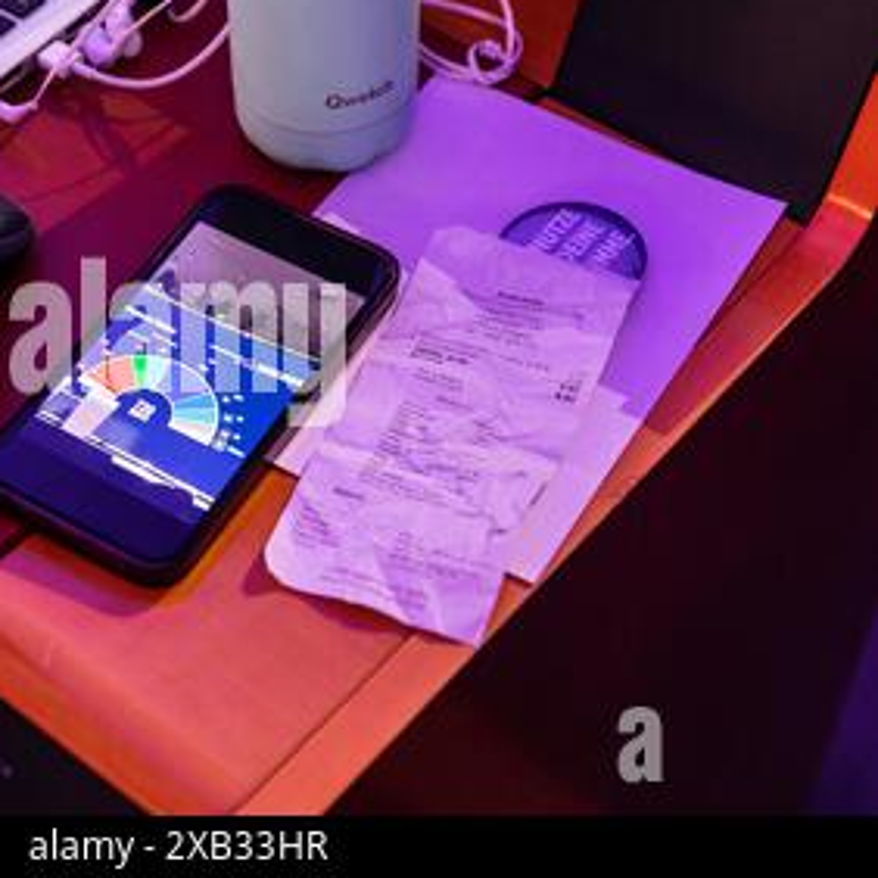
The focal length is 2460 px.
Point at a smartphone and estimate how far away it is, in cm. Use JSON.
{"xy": [188, 384], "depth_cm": 83.6}
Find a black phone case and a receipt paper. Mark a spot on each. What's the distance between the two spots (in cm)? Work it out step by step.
Black phone case: at (259, 449), depth ≈ 82.1 cm
Receipt paper: at (449, 434), depth ≈ 82.4 cm
Difference across the image ≈ 6.4 cm
Depth difference = 82.4 - 82.1 = 0.3 cm
Straight-line distance = sqrt(difference across the image^2 + depth difference^2) = sqrt(6.4^2 + 0.3^2) = 6.4 cm
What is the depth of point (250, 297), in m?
0.85
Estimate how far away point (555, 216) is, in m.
0.87
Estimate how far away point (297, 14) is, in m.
0.85
